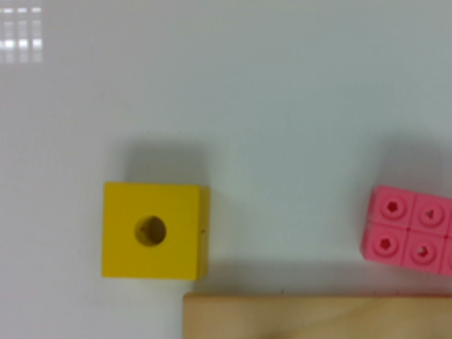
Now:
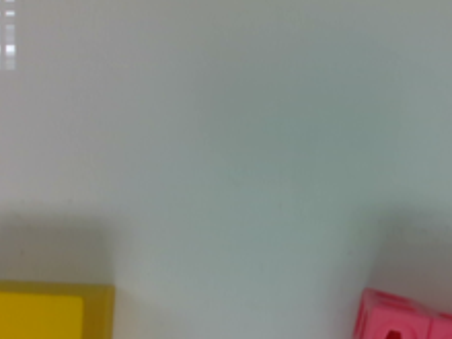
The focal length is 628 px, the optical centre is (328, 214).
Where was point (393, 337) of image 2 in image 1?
[392, 206]
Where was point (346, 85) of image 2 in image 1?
[359, 51]
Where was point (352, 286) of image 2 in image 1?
[365, 184]
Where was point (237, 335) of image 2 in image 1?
[290, 218]
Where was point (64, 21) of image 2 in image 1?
[173, 13]
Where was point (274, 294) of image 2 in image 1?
[314, 190]
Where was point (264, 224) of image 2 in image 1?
[306, 145]
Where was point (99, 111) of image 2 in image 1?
[198, 72]
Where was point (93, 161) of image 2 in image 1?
[194, 105]
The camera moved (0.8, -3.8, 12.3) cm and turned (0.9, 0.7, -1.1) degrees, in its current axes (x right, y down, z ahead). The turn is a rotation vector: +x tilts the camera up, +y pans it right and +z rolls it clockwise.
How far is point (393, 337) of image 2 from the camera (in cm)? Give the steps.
Match in image 1: (392, 206)
Lens distortion: small
Without the rotation = (392, 206) rotated by (-0.9, -0.7, 1.1) degrees = (384, 217)
Parallax in y = 217 − 337 = -120 px
Pixels from centre = 217 − 214 = 3 px
Depth = (focal length × move down − pixels from centre × move ahead) / parallax = (628 × (-3.8) − 3 × 12.3) / (-120) = (-2386.4 − 36.9) / (-120) = -2423.3 / (-120) = 20.2 cm
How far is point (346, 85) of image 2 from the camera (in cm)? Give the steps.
Match in image 1: (359, 51)
Lens distortion: small
Without the rotation = (359, 51) rotated by (-0.9, -0.7, 1.1) degrees = (354, 62)
Parallax in y = 62 − 85 = -23 px
Pixels from centre = 62 − 214 = -152 px
Depth = (focal length × move down − pixels from centre × move ahead) / parallax = (628 × (-3.8) − (-152) × 12.3) / (-23) = (-2386.4 − (-1869.6)) / (-23) = -516.8 / (-23) = 22.5 cm
